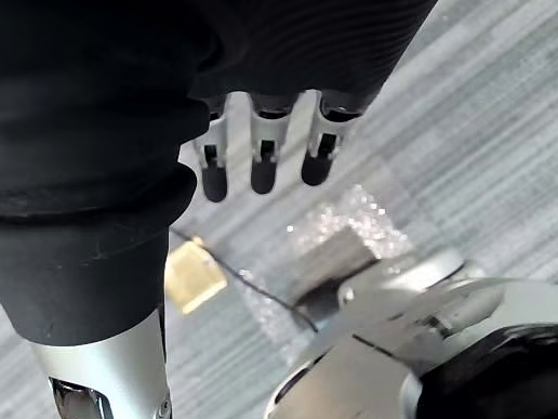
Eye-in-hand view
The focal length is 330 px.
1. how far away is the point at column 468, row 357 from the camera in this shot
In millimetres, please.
It's roughly 147 mm from the lens.
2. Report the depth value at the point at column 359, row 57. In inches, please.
I'd estimate 2.9 in.
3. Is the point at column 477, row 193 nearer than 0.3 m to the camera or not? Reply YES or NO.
NO
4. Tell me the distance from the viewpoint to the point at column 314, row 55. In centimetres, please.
6.9 cm from the camera.
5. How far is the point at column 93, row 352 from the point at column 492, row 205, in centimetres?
Looks like 64.1 cm.
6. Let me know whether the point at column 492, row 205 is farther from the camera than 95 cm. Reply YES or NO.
NO
